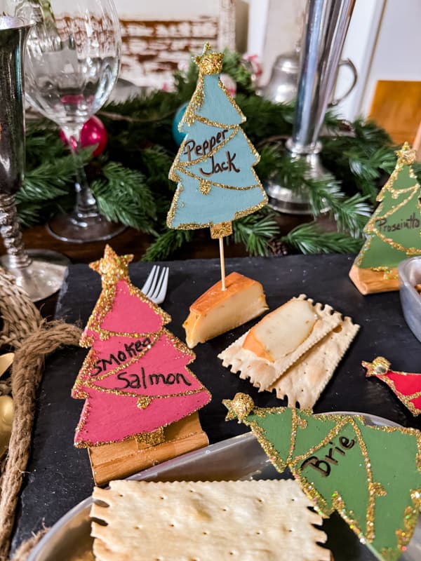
I'd like the distance from the camera to the pink painted tree cutout at <132, 365>.
About 28.1 cm
Quick one: the spot at <247, 467> nearer the lens than the spot at <66, 66>? (Y/N)
Y
How much is the distance from the spot at <247, 467> to the cheese wedge at <224, 308>?
About 8.8 cm
How far is the cheese wedge at <224, 308> from me, looking through this camera?
About 34.4 cm
